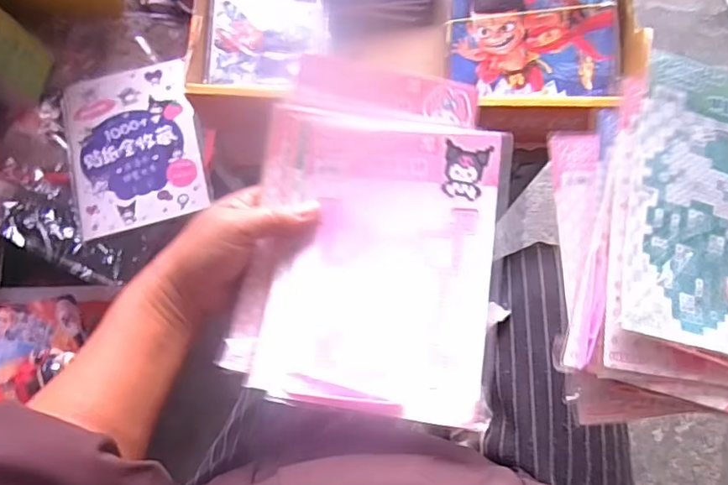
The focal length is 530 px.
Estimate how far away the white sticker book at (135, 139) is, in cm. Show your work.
Edges: (115, 73), (147, 225)
Actual size ≈ 18.3 cm
Size in the image = sqrt((147 - 115)^2 + (225 - 73)^2) = 155 px
Depth = focal length * actual size / size in the image = 530 * 18.3 / 155 = 62.6 cm
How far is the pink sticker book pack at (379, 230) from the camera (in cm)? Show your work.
Edges: (402, 73), (346, 407)
Actual size ≈ 22.1 cm
Size in the image = sqrt((402 - 346)^2 + (407 - 73)^2) = 339 px
Depth = focal length * actual size / size in the image = 530 * 22.1 / 339 = 34.6 cm
